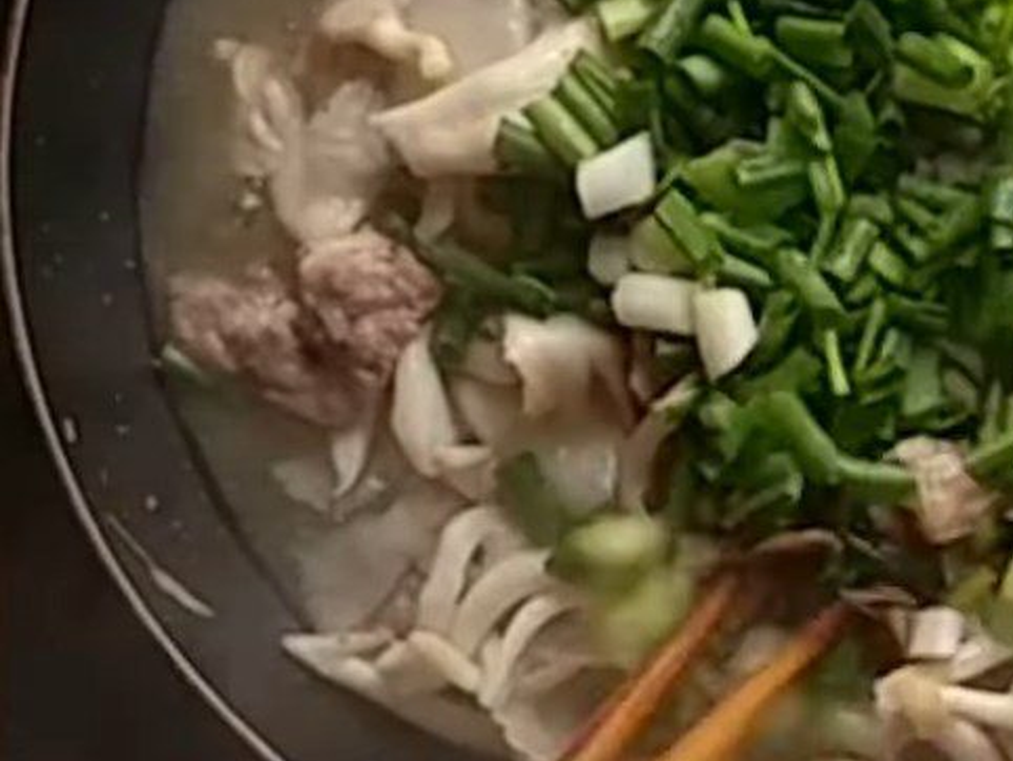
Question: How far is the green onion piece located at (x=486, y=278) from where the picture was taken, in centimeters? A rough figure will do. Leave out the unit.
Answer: 76

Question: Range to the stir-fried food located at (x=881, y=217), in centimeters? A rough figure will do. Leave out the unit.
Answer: 75

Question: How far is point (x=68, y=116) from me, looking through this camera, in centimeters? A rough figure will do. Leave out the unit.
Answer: 77

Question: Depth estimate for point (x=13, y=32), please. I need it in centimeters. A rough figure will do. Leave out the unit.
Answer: 75

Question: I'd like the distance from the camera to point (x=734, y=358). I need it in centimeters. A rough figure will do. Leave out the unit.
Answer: 74

